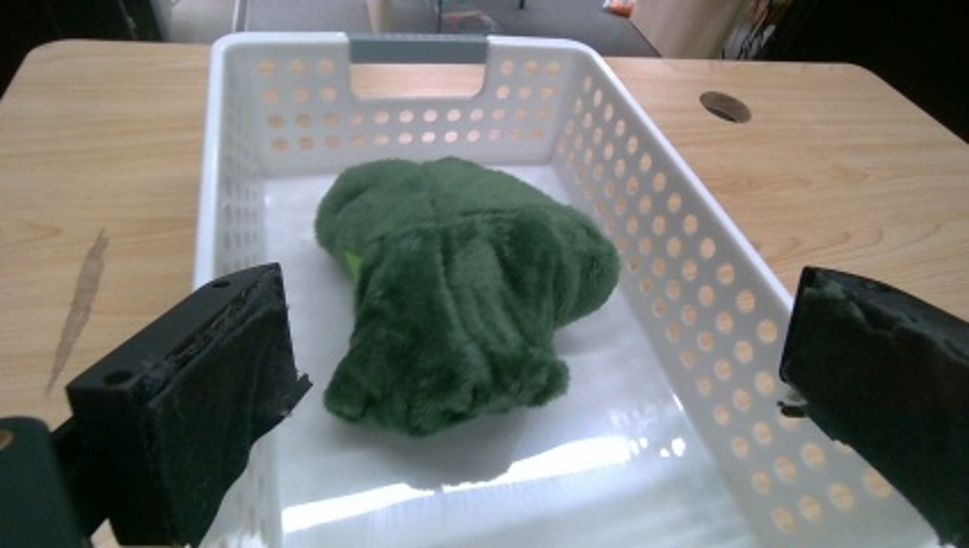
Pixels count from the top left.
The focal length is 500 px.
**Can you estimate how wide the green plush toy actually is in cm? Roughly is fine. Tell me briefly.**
It measures about 12 cm.

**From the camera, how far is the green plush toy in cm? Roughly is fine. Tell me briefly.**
The depth is 19 cm.

